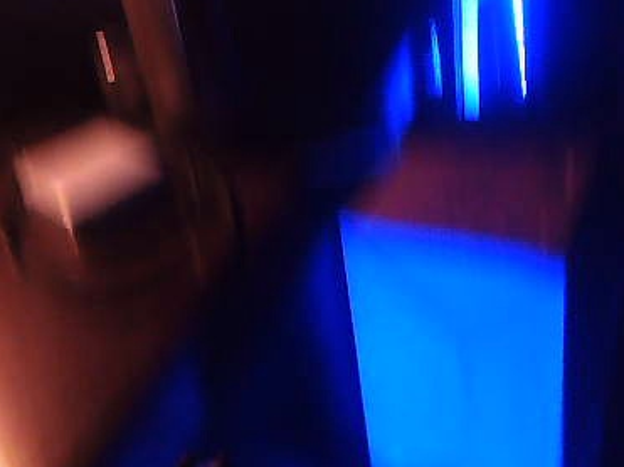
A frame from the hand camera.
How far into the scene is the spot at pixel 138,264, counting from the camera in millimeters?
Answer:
Roughly 479 millimetres.
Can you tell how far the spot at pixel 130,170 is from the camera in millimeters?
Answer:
I'd say 521 millimetres.
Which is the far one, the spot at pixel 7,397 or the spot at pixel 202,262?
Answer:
Farther: the spot at pixel 202,262
